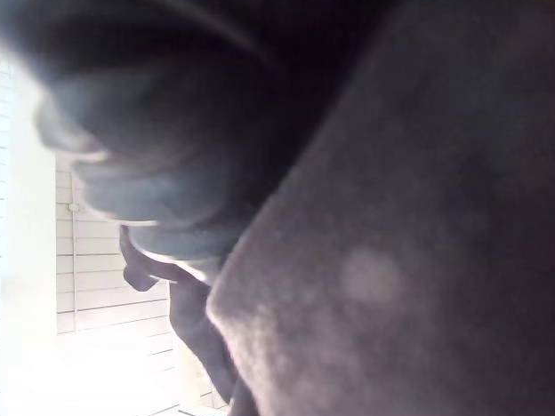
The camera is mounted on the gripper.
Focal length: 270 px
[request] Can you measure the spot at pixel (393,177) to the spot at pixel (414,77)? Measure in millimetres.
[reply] 14
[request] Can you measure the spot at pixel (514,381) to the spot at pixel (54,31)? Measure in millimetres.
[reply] 75
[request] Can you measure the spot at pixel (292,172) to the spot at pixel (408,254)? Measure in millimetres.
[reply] 24
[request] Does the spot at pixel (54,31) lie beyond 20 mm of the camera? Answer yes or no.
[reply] Yes.
